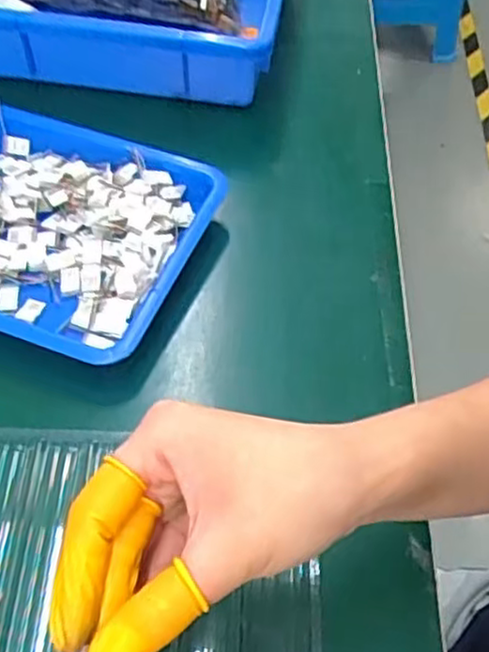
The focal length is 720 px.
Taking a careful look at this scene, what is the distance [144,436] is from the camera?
0.815 ft

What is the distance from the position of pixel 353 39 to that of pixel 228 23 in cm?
10.8

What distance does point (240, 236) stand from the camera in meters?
0.51

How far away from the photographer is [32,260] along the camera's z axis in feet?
1.52

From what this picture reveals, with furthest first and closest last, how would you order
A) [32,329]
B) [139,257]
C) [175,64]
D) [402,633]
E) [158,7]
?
[158,7], [175,64], [139,257], [32,329], [402,633]

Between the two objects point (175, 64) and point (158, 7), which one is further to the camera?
point (158, 7)

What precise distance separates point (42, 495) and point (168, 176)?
0.23 meters

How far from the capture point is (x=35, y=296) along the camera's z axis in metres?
0.45

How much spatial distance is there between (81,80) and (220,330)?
25.9cm

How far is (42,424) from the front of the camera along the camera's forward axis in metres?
0.40

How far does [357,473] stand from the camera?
251mm

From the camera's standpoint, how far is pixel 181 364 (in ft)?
1.42

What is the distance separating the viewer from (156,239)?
1.542ft

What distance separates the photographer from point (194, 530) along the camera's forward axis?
0.24m

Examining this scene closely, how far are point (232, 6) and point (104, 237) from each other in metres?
0.26

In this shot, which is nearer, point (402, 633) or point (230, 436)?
point (230, 436)

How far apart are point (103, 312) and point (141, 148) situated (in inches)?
5.08

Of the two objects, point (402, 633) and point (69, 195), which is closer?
point (402, 633)

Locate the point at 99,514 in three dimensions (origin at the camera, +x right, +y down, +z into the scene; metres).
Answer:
(-0.048, 0.063, 0.239)

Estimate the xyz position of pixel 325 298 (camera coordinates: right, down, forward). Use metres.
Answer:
(0.051, -0.017, 0.460)

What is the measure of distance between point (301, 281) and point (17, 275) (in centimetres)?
18.1

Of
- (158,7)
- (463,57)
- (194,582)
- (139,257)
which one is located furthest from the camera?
(463,57)

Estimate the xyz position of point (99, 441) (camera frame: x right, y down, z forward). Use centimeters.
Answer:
(-7.9, 6.3, 39.3)
